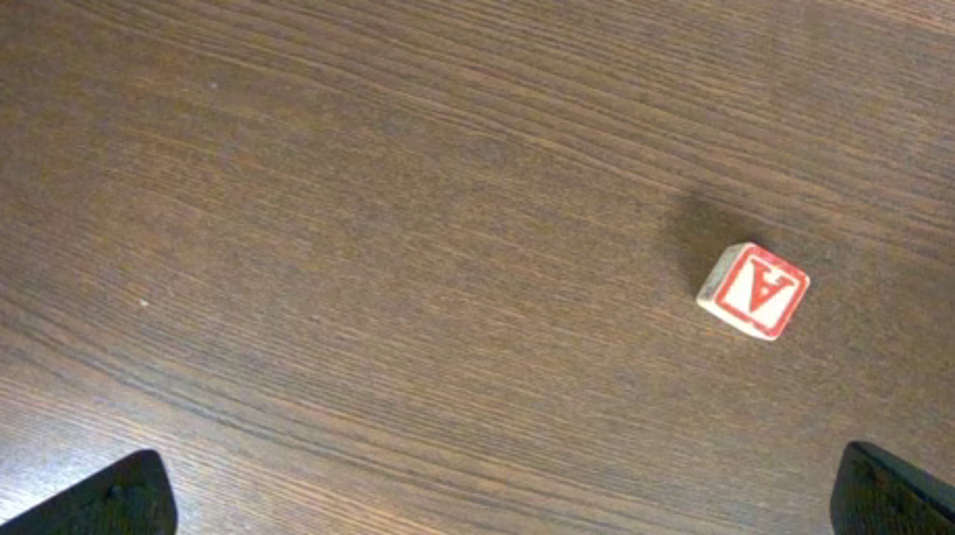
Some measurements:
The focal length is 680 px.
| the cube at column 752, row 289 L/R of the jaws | right |
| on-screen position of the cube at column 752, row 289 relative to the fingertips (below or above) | above |
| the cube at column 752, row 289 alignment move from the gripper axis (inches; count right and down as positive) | 3.9, 2.5 |
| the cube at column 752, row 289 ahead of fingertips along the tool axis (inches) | 6.5 |
